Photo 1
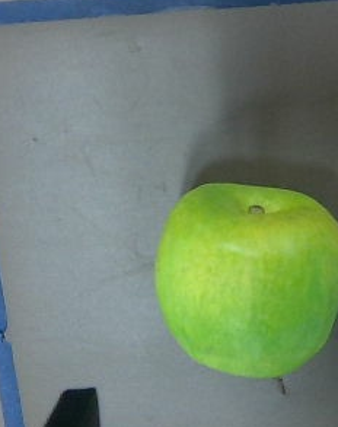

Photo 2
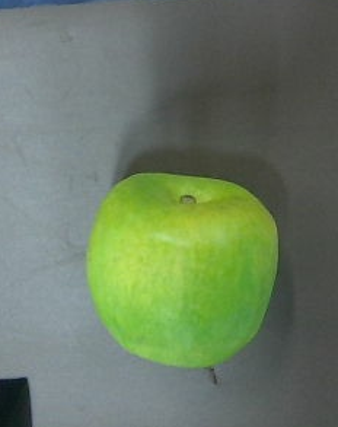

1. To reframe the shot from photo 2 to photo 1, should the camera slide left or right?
Left.
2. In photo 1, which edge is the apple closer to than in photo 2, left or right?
Right.
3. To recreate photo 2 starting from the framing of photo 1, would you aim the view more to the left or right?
Right.
